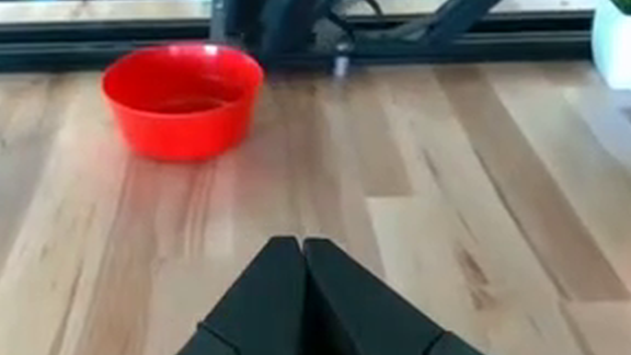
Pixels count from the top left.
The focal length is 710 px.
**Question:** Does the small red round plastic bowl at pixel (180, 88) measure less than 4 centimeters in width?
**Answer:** Nope.

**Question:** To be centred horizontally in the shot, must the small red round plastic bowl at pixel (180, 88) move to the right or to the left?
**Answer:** Right.

